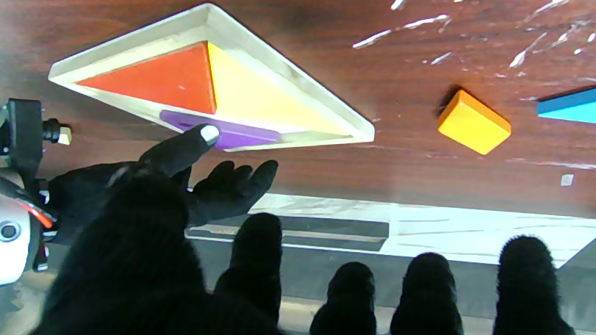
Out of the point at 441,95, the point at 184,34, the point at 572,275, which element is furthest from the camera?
the point at 572,275

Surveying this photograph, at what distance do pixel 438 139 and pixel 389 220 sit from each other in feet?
1.03

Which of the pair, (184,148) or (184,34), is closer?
(184,34)

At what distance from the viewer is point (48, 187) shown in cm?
27.6

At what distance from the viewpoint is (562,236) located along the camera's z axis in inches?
21.19

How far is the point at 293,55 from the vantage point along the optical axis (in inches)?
8.49

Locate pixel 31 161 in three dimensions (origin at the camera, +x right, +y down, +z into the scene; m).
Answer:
(-0.173, -0.004, 0.264)

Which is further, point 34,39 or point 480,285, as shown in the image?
point 480,285

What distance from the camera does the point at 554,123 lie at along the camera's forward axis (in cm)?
25.6

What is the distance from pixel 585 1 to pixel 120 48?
0.21 metres

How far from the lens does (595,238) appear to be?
0.55m

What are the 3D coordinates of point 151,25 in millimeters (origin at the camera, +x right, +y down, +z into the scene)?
(-71, -69, 199)

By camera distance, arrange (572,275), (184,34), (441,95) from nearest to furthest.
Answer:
1. (184,34)
2. (441,95)
3. (572,275)

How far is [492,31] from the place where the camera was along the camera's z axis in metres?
0.18

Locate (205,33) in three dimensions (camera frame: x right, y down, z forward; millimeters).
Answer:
(-41, -60, 184)

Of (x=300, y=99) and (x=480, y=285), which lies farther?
(x=480, y=285)

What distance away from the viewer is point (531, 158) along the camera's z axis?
32.1cm

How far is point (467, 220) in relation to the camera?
1.852 feet

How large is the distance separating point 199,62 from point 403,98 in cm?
12.3

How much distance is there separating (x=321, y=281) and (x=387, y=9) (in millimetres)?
534

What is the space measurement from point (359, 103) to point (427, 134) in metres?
0.07

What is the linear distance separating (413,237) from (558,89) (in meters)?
0.41

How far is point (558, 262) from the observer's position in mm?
554
